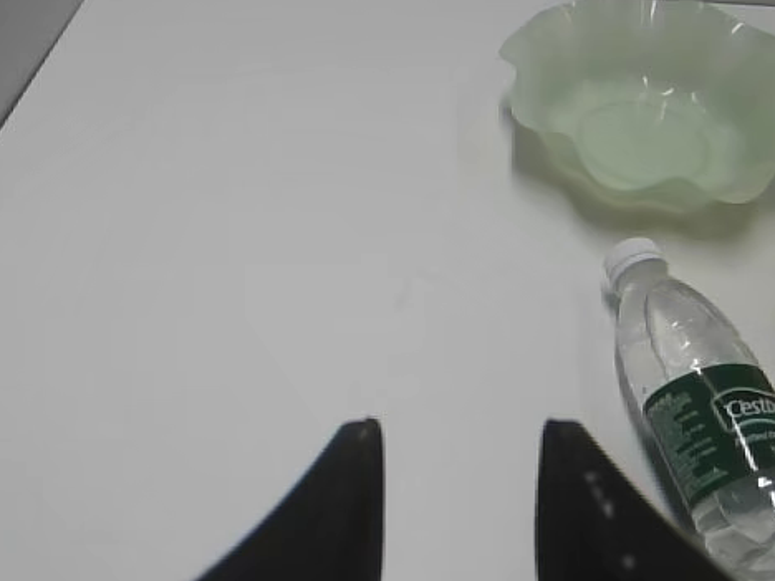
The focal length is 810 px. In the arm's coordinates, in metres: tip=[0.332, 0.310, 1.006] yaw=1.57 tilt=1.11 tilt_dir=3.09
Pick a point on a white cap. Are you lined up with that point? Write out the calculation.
White cap: at (630, 250)
Going straight down, the gripper lands: below the picture
Error right in the picture ≈ 0.120 m
Error up in the picture ≈ 0.249 m
Picture right, in the arm's axes = (cos(yaw), sin(yaw)) = (cos(1.57), sin(1.57)) = (0.001, 1.000)
Picture up, in the arm's axes = (-sin(yaw), cos(yaw)) = (-1.000, 0.001)
Move = error right · picture right + error up · picture up = 0.120 · (0.001, 1.000) + 0.249 · (-1.000, 0.001) = (-0.249, 0.120) m
Goal = tip + move = (0.332, 0.310) + (-0.249, 0.120) = (0.083, 0.430) m
Length of the move = √((-0.249)² + 0.120²) = 0.276 m
Lined up (within 0.02 m)? 0.276 ≥ 0.02, so no
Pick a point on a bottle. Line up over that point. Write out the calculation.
Bottle: at (755, 489)
Going straight down, the gripper lands: below the picture
Error right in the picture ≈ 0.148 m
Error up in the picture ≈ 0.104 m
Picture right, in the arm's axes = (cos(yaw), sin(yaw)) = (cos(1.57), sin(1.57)) = (0.001, 1.000)
Picture up, in the arm's axes = (-sin(yaw), cos(yaw)) = (-1.000, 0.001)
Move = error right · picture right + error up · picture up = 0.148 · (0.001, 1.000) + 0.104 · (-1.000, 0.001) = (-0.104, 0.148) m
Goal = tip + move = (0.332, 0.310) + (-0.104, 0.148) = (0.228, 0.458) m
Length of the move = √((-0.104)² + 0.148²) = 0.181 m
Lined up before the move (within 0.02 m)? 0.181 ≥ 0.02, so no
